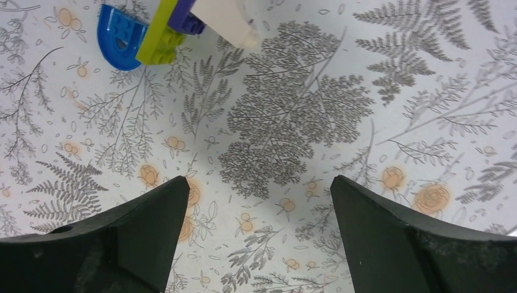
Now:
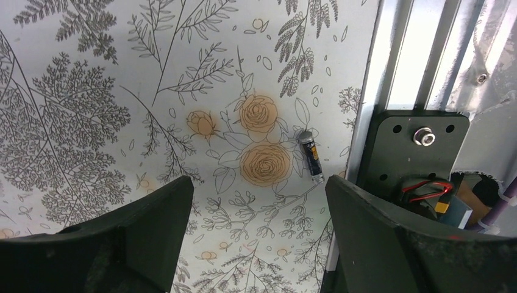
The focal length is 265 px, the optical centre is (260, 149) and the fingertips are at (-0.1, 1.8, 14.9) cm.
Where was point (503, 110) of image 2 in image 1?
out of view
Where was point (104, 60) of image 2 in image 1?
[380, 99]
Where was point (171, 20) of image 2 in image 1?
[443, 110]
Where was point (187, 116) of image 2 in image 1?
[388, 167]
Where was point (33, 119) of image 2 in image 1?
[294, 95]
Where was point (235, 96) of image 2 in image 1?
[430, 178]
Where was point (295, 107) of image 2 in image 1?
[457, 212]
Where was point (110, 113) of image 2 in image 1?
[345, 129]
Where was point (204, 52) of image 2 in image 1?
[442, 140]
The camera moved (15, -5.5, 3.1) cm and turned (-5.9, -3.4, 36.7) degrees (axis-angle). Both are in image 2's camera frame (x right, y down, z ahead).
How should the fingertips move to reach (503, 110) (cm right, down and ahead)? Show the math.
In image 1: out of view, so can't triangulate
Depth by eye ≈ 19.1 cm
Right of the camera ≈ 17.7 cm
Down from the camera ≈ -2.9 cm
Offset = (right, down, depth) - fingertips = (17.7, -2.9, 19.1) - (-0.1, 1.8, 14.9) = (17.8, -4.7, 4.2) cm
Would the fingertips close on that exact spot? no
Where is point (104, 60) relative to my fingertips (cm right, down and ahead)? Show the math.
In image 1: (380, 99)
Lens distortion: small
Without the rotation = (380, 99) rotated by (5.9, 3.4, -36.7) degrees = (337, -1)
Parallax in x = 337 - 104 = 233 px
Pixels from centre = 337 - 260 = 77 px
Depth = (focal length · move right - pixels from centre · move ahead) / parallax = (265 · 15 - 77 · 3.1) / 233 = (3975 - 238.7) / 233 = 3736.3 / 233 = 16.0 cm
Right of the camera ≈ -9.5 cm
Down from the camera ≈ -5.5 cm
Offset = (right, down, depth) - fingertips = (-9.5, -5.5, 16.0) - (-0.1, 1.8, 14.9) = (-9.4, -7.3, 1.1) cm
Would the fingertips close on that exact spot? no
